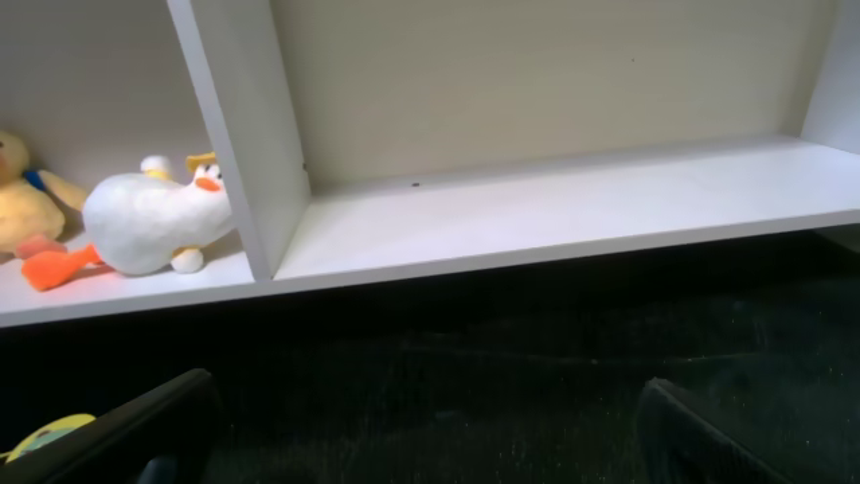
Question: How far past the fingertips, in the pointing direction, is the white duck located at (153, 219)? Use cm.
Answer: 20.9

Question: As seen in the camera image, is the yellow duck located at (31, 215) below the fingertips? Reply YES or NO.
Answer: NO

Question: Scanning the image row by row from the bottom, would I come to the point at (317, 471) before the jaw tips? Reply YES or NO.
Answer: YES

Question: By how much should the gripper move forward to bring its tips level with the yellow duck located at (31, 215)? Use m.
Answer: 0.267

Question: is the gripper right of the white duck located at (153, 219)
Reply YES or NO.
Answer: YES

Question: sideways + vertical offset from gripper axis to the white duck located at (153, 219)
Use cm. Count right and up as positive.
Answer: -20.1, -5.9

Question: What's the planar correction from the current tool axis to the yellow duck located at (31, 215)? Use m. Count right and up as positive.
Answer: -0.350, -0.083

